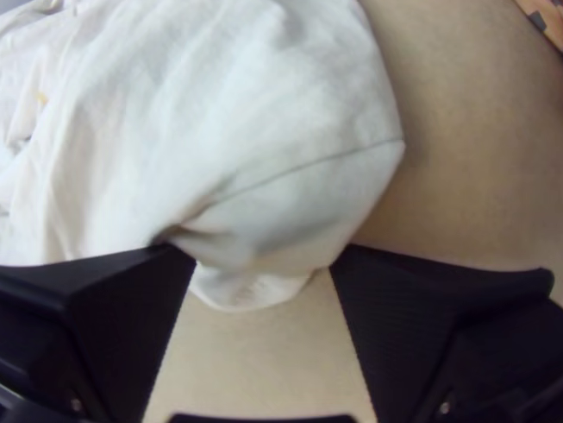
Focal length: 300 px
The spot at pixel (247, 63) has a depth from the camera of 83 mm.
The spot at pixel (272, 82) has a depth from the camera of 80 mm.
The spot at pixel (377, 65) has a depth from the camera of 87 mm.
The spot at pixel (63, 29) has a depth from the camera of 97 mm.
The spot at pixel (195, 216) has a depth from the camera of 84 mm.
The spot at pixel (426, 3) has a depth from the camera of 113 mm.
